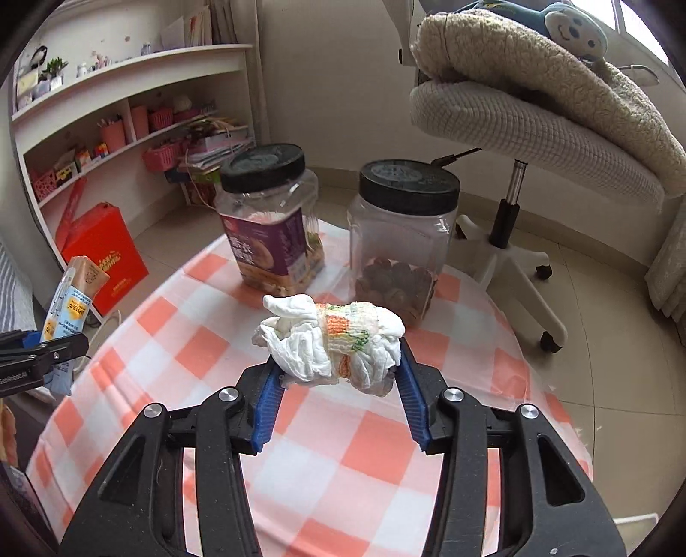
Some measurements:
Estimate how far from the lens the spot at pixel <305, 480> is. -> Roughly 17 cm from the viewpoint.
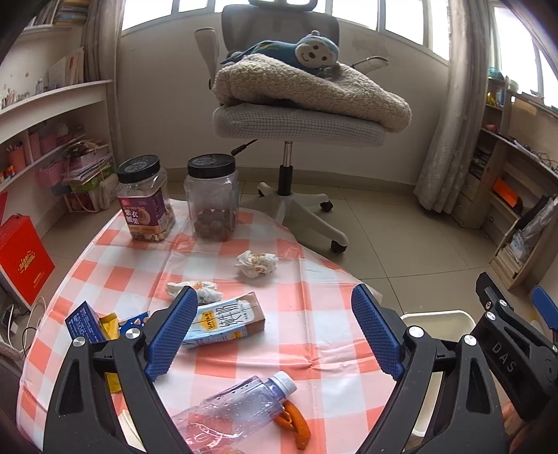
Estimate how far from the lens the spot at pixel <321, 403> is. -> Roughly 20 cm from the viewpoint.
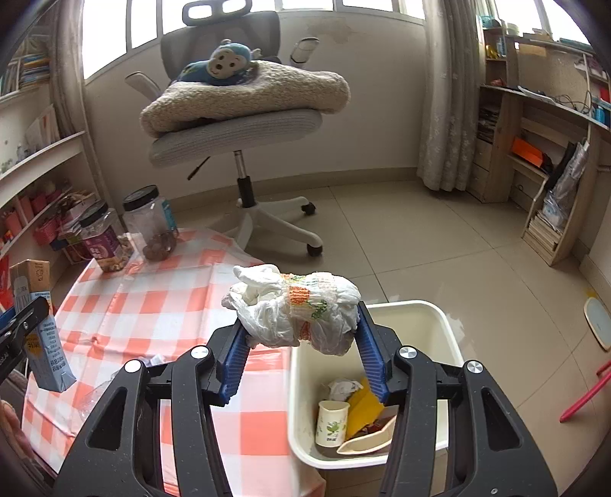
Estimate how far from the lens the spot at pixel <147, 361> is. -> Roughly 27 cm from the viewpoint.
